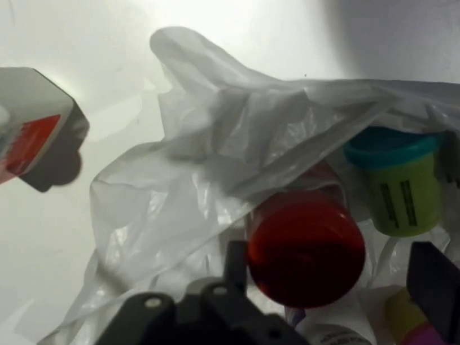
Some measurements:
Side to side, the width of the red-lidded jar is about 4.2 centimetres.
For the teal lid versus the red-lidded jar, the deeper object is the teal lid.
